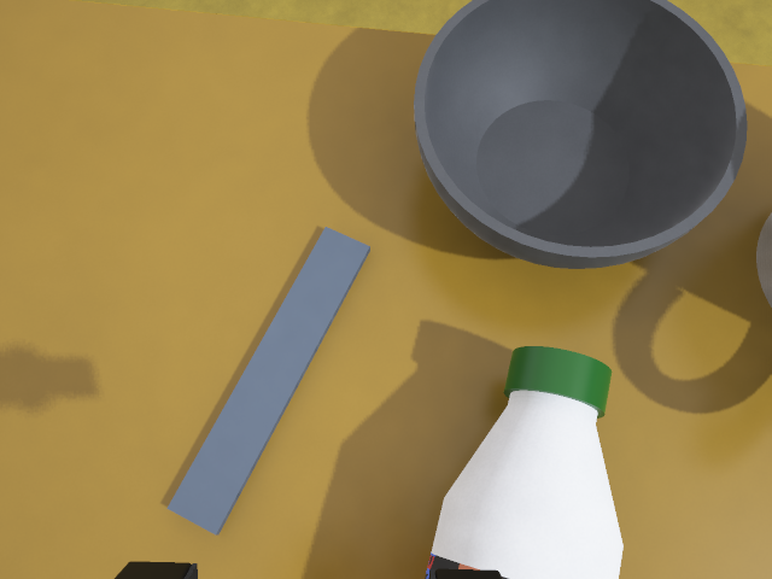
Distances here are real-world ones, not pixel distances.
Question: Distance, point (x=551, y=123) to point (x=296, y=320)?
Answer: 12.2 centimetres

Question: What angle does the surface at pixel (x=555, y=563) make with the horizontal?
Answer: 8°

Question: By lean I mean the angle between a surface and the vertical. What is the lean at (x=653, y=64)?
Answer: 25°

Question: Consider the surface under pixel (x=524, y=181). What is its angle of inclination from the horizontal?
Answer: 0°

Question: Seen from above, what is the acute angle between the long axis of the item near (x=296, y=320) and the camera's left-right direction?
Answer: 64°

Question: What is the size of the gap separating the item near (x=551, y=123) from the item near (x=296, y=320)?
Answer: 3.3 centimetres

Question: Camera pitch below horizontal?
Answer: 71°

